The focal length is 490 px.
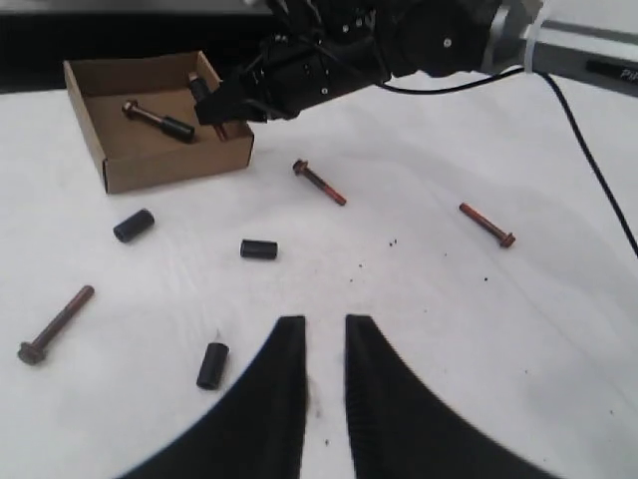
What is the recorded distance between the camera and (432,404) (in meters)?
0.079

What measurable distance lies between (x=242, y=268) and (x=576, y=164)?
0.523m

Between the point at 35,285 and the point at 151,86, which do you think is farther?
the point at 151,86

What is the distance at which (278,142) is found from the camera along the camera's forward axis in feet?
1.912

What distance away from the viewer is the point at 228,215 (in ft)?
1.627

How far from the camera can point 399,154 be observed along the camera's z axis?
627mm

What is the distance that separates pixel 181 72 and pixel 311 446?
1.395 ft

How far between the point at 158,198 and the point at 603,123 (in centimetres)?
71.0

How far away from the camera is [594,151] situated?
74.5 cm

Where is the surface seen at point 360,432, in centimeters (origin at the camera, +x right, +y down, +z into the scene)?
(0.8, 4.1, 9.4)

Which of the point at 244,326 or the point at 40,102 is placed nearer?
the point at 244,326

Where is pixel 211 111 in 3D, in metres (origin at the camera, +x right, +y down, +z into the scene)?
(-0.089, -0.089, 0.409)

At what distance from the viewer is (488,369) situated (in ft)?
1.518

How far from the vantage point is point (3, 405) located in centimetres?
34.4

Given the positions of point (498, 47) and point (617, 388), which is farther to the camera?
point (617, 388)

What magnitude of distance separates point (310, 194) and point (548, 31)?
0.283 metres

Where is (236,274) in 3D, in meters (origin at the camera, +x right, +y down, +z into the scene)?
(-0.077, 0.052, 0.455)

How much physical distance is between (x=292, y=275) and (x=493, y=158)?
0.360 meters

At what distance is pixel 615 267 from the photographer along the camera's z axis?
59.5 centimetres

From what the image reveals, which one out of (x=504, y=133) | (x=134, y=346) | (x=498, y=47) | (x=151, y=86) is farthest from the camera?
(x=504, y=133)

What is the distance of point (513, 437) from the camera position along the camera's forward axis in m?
0.427

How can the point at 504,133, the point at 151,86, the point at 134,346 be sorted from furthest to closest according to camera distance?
the point at 504,133, the point at 151,86, the point at 134,346

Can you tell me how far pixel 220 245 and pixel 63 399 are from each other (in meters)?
0.178
